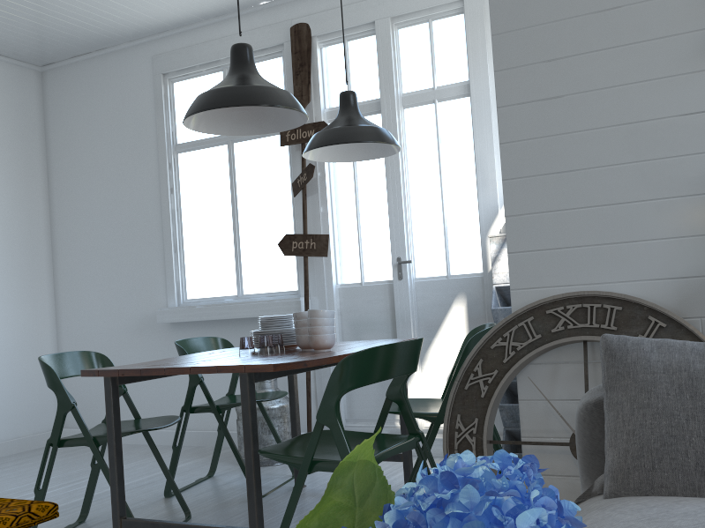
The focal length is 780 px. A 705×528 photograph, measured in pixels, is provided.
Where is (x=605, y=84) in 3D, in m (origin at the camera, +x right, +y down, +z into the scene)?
(0.96, -0.68, 2.98)

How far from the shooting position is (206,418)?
679cm

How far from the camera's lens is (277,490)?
4.93 meters

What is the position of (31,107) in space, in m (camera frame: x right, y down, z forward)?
(-3.10, -1.51, 7.63)

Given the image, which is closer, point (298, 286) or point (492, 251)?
point (492, 251)

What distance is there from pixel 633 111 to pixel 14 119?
6.24 m

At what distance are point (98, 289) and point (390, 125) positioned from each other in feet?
10.8

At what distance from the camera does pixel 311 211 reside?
6.29 m

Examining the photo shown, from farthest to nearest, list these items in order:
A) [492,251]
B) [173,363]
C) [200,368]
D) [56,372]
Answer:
1. [492,251]
2. [56,372]
3. [173,363]
4. [200,368]

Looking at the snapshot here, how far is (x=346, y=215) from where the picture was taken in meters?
6.24

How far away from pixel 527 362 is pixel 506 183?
0.72m

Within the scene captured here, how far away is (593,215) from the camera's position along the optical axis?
2994mm

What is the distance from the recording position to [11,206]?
24.0 feet

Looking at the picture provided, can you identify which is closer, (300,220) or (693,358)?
(693,358)

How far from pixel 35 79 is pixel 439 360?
16.0ft

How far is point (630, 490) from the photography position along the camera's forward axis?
2.26m

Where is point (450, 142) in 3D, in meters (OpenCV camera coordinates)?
(0.73, -0.91, 5.83)

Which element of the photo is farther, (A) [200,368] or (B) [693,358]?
(A) [200,368]

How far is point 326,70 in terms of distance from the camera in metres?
6.34

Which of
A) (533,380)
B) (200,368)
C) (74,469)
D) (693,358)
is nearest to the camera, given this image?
(693,358)

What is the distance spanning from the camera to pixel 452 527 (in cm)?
38

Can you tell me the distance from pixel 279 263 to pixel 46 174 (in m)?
2.80

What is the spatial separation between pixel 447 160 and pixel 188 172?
2.45 m
